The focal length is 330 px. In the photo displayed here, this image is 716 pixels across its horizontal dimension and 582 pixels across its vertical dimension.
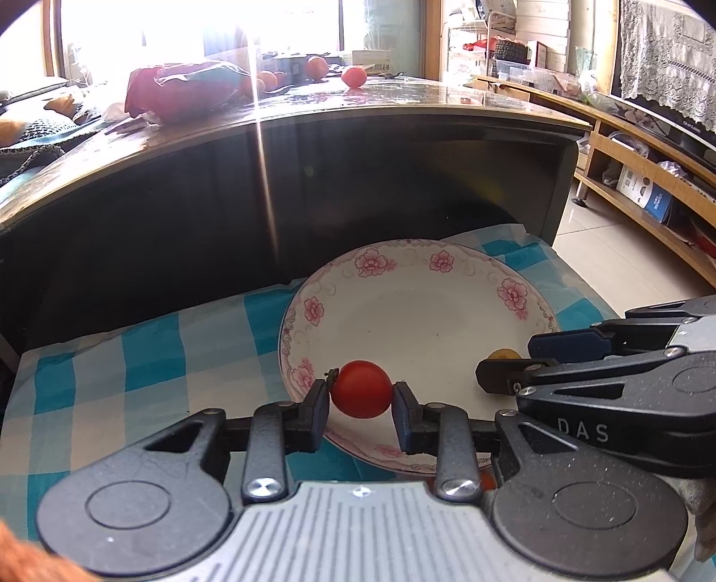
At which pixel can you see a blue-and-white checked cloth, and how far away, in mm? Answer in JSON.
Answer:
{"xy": [134, 368], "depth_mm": 205}

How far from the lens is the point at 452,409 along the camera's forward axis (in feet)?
0.339

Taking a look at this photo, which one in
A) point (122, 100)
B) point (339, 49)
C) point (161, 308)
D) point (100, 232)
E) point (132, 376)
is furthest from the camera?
point (339, 49)

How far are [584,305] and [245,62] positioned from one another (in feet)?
1.728

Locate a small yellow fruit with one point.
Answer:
[503, 354]

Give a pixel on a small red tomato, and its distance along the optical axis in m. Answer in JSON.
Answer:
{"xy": [360, 388], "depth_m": 0.139}

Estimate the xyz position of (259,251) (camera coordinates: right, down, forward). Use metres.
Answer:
(-0.073, -0.043, 0.233)

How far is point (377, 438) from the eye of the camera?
16.3 cm

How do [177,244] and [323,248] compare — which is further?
[323,248]

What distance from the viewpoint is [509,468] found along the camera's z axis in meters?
0.070

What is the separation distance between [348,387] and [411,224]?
17.4 centimetres

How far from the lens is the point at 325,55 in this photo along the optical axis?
0.635 meters

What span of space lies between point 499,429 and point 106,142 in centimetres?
39.6

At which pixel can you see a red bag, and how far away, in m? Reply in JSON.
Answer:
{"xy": [179, 95], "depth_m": 0.184}

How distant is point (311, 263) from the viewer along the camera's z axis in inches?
10.20

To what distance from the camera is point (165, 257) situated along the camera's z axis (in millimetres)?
206

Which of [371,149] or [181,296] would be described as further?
[181,296]

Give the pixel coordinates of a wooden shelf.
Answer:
(651,170)

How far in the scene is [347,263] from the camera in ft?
0.794

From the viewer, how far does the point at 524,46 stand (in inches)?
44.32

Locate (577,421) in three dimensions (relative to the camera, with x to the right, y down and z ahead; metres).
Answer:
(0.067, 0.034, 0.082)

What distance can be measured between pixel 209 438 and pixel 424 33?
2875mm
